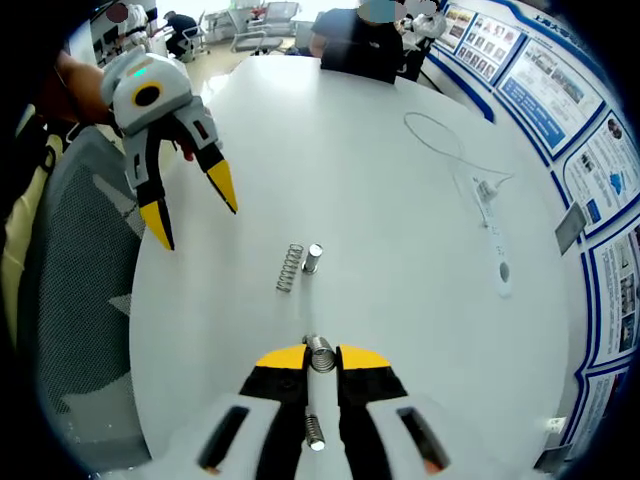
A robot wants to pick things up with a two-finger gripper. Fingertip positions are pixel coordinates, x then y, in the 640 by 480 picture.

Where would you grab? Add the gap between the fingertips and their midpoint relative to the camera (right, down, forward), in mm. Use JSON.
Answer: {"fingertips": [[296, 254], [326, 268]], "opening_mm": 33, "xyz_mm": [-12, 14, 206]}

